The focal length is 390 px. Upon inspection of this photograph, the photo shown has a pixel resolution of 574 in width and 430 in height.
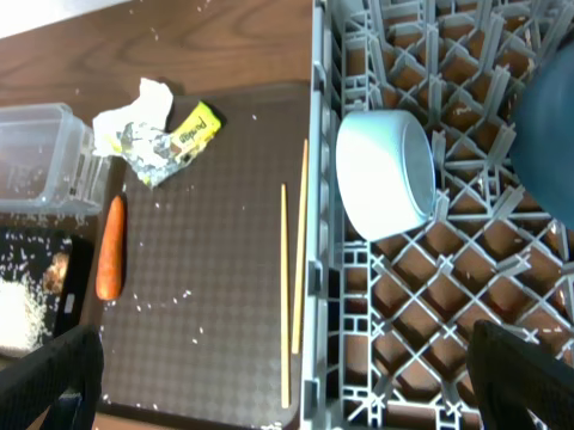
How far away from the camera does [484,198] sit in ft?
1.22

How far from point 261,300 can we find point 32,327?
343 millimetres

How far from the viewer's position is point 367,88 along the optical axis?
0.44 meters

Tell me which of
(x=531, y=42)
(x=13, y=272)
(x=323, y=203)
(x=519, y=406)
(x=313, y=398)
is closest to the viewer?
(x=519, y=406)

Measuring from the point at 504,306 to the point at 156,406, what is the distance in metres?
0.39

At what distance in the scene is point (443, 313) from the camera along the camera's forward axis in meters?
0.37

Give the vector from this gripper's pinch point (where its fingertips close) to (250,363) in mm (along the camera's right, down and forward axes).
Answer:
(-40, 128, 328)

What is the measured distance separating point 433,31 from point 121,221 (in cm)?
42.7

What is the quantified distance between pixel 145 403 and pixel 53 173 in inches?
11.48

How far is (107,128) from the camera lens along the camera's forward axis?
0.50 metres

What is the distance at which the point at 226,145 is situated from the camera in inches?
19.62

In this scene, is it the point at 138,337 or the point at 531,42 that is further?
the point at 138,337

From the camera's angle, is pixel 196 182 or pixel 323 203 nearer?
pixel 323 203

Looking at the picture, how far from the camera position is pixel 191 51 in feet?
1.84

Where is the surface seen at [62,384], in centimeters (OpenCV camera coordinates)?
(-4.2, 3.2, 7.2)

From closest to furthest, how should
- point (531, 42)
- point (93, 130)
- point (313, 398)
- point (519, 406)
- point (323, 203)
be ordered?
point (519, 406), point (313, 398), point (323, 203), point (531, 42), point (93, 130)

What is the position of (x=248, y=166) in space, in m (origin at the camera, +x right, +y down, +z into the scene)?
(-0.048, -0.060, 0.480)

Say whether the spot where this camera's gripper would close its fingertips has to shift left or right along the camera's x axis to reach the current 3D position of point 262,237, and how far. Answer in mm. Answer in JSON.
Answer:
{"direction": "left", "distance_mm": 29}

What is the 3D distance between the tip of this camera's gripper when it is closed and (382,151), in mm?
228

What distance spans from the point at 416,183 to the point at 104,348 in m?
0.43

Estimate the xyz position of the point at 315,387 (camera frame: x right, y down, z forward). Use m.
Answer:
(0.023, 0.142, 0.319)

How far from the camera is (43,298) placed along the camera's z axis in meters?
0.54

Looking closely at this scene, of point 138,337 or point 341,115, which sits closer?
point 341,115

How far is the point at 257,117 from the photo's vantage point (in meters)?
0.49

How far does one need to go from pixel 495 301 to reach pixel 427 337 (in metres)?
0.07

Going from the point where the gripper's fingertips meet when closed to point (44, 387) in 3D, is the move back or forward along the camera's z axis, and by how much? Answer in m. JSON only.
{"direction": "back", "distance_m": 0.027}

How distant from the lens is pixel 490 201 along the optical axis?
36.9 cm
